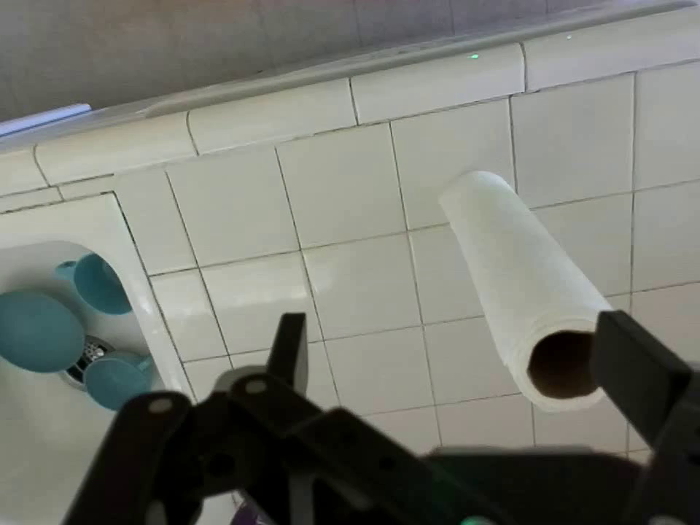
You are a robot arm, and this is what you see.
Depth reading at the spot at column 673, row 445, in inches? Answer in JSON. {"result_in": 3.4}
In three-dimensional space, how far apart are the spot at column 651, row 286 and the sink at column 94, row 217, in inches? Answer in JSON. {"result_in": 22.9}
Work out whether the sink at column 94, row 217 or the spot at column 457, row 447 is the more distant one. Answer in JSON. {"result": "spot at column 457, row 447"}
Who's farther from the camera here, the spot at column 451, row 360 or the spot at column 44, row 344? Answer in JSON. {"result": "spot at column 44, row 344"}
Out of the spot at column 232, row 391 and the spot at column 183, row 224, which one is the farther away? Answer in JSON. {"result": "spot at column 183, row 224"}
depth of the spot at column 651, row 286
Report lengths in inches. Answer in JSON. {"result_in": 22.1}
